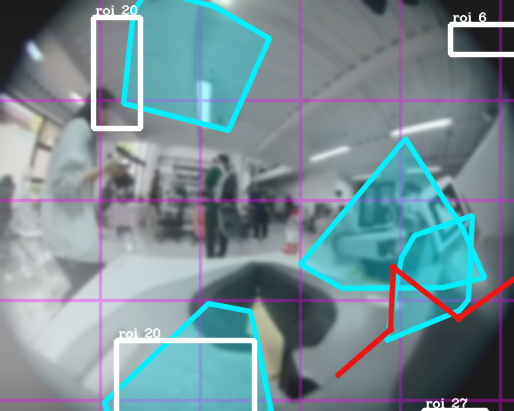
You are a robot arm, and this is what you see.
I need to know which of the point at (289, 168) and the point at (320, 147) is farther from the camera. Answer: The point at (289, 168), it's more distant.
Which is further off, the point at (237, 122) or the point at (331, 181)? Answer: The point at (331, 181).
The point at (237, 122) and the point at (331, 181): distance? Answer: Roughly 432 cm.
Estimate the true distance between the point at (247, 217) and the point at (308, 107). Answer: approx 300 cm
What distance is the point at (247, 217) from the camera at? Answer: Maybe 347 cm.
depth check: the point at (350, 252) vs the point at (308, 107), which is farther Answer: The point at (308, 107), I'd say.
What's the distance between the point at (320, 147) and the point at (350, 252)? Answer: The distance is about 412 cm.
